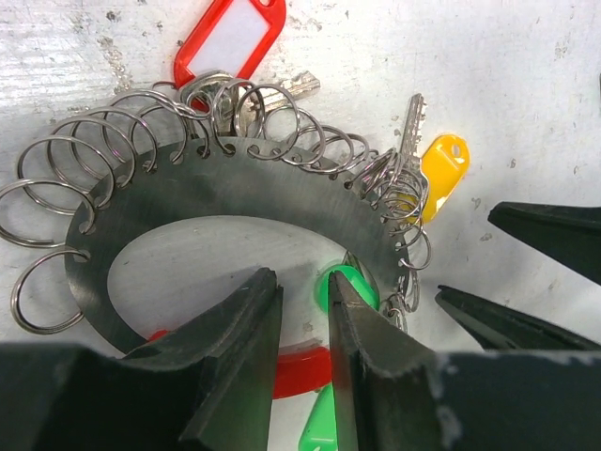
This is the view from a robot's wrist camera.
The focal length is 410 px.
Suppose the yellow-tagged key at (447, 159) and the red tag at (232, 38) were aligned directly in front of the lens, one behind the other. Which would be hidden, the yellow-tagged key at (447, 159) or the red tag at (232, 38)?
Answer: the yellow-tagged key
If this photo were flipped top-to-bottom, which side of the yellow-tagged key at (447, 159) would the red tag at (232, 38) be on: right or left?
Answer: left
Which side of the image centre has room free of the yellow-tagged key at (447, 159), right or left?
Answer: left
